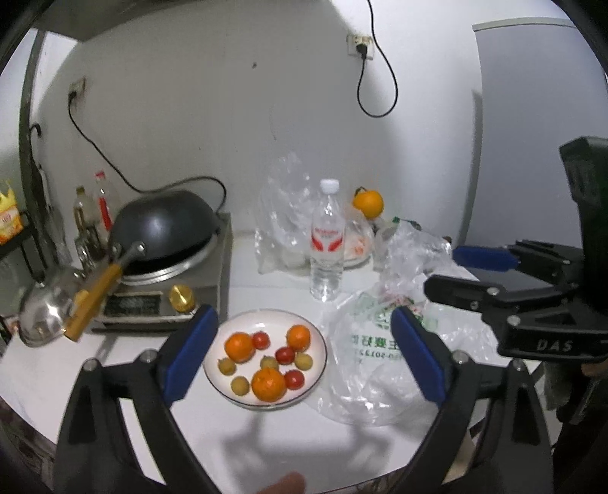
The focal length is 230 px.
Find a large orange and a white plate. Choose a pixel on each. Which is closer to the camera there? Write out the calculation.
Large orange: pixel (298, 335), depth ≈ 31.7 cm
White plate: pixel (271, 321), depth ≈ 36.9 cm
Depths: 31.7 < 36.9
Answer: large orange
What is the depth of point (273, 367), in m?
0.279
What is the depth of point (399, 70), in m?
0.583
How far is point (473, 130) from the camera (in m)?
0.715
